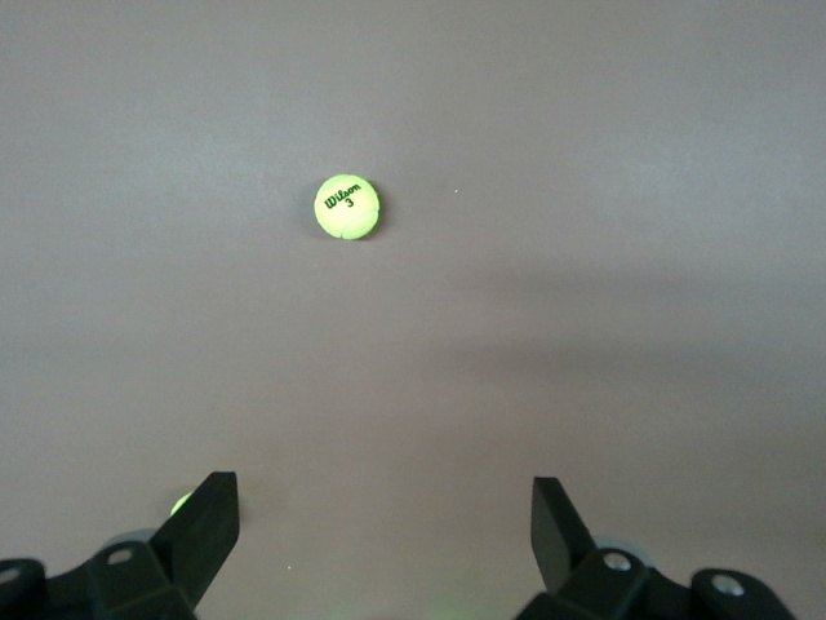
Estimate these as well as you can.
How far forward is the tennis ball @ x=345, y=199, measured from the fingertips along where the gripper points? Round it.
36 centimetres
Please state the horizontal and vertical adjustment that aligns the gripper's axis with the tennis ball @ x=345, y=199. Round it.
left 6 centimetres / up 15 centimetres
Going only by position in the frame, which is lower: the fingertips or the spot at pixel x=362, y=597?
the spot at pixel x=362, y=597
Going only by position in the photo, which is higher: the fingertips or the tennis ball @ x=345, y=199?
the tennis ball @ x=345, y=199
